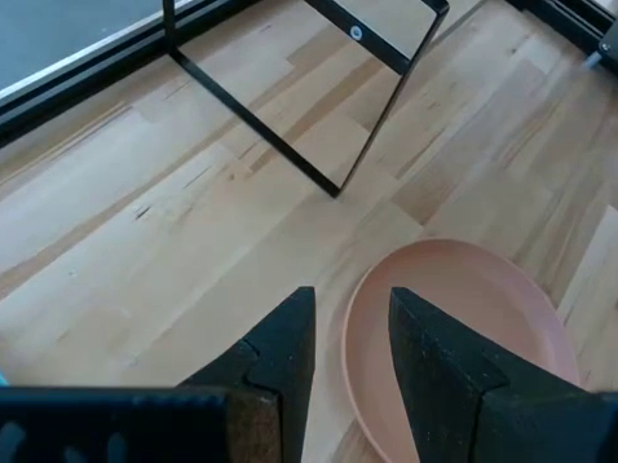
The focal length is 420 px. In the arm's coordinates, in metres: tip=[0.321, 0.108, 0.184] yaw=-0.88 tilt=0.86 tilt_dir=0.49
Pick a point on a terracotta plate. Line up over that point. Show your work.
Terracotta plate: pixel (453, 273)
Spot straight below the gripper: (270, 397)
Error right in the image ≈ 0.147 m
Error up in the image ≈ 0.101 m
Image right, in the arm's axes = (cos(yaw), sin(yaw)) = (cos(-0.88), sin(-0.88)) = (0.637, -0.771)
Image up, in the arm's axes = (-sin(yaw), cos(yaw)) = (0.771, 0.637)
Move = error right · image right + error up · image up = 0.147 · (0.637, -0.771) + 0.101 · (0.771, 0.637) = (0.172, -0.049) m
New position = tip + move = (0.321, 0.108) + (0.172, -0.049) = (0.493, 0.059) m
Length of the move = √(0.172² + (-0.049)²) = 0.179 m
Lined up already (within 0.02 m)? 0.179 ≥ 0.02, so no
